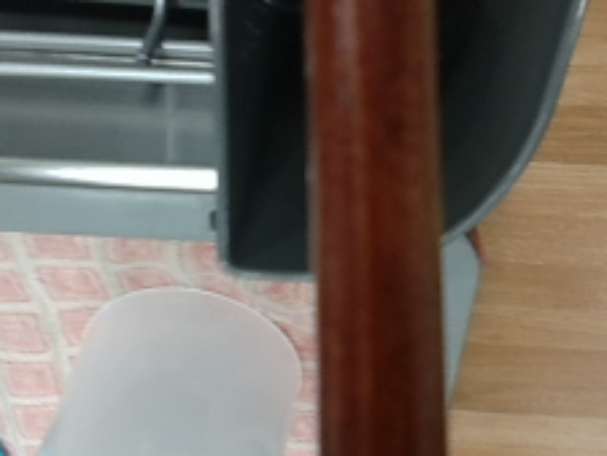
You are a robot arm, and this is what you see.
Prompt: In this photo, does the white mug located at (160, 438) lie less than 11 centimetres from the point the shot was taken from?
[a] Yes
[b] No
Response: [b] No

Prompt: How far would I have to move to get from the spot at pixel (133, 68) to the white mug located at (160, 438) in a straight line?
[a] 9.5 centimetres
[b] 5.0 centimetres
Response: [a] 9.5 centimetres

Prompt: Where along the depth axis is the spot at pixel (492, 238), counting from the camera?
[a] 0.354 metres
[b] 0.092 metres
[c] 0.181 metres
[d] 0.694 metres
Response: [a] 0.354 metres

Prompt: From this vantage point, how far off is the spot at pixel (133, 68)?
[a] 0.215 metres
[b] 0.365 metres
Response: [a] 0.215 metres

